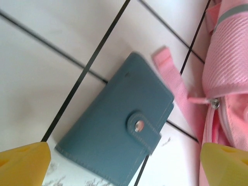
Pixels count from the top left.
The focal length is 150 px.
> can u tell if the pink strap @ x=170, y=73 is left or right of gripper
right
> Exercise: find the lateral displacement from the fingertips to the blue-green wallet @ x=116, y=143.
left by 0.7 cm
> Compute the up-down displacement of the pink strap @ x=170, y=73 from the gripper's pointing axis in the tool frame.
up by 1.4 cm
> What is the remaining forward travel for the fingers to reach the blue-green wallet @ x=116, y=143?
approx. 2.9 cm
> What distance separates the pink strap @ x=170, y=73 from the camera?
approx. 18.0 cm
